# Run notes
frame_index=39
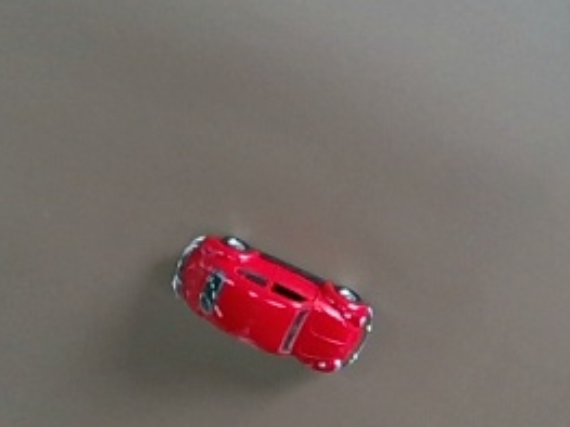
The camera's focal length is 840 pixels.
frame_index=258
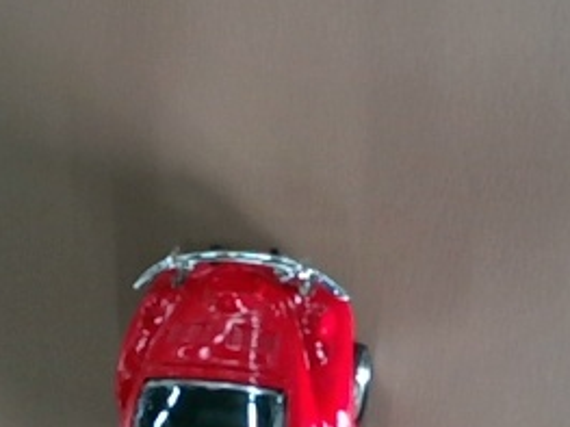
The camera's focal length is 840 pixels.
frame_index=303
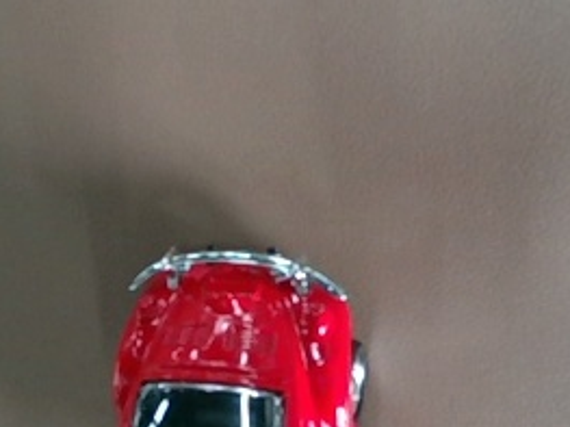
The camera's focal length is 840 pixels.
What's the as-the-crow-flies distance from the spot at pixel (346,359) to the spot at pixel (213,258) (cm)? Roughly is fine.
3
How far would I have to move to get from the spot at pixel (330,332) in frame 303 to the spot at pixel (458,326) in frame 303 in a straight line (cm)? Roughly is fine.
3
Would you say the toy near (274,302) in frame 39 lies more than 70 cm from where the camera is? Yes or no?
no
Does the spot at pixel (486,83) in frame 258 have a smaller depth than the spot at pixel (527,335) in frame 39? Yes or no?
yes
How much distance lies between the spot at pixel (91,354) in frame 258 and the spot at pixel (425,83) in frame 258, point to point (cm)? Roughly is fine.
9
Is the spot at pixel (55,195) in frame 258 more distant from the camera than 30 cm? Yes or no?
no
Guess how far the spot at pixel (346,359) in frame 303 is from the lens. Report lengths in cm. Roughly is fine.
15
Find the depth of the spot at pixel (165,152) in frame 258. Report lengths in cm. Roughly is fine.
16
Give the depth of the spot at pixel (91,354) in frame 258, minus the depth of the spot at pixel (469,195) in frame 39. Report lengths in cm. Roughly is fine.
-28
